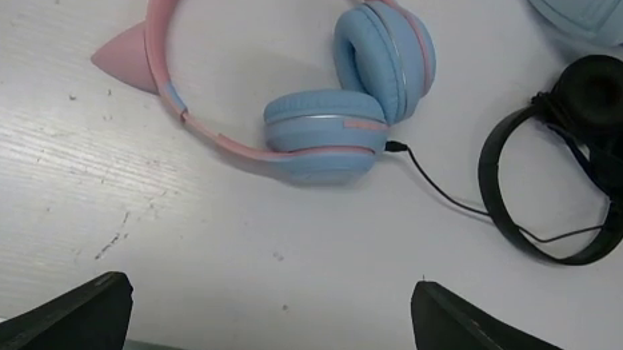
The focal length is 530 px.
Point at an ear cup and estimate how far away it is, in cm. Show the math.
Location: (379, 59)
Opposite edges: (353, 9), (407, 117)
Size in pixels = √((407 - 353)² + (117 - 9)²) = 121 px
Physical size ≈ 8.3 cm
Depth = focal length × physical size / size in pixels = 530 × 8.3 / 121 = 36.4 cm
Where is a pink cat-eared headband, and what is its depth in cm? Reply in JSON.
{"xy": [134, 56], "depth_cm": 38.0}
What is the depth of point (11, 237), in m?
0.362
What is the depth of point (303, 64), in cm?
41.4
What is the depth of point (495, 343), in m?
0.094
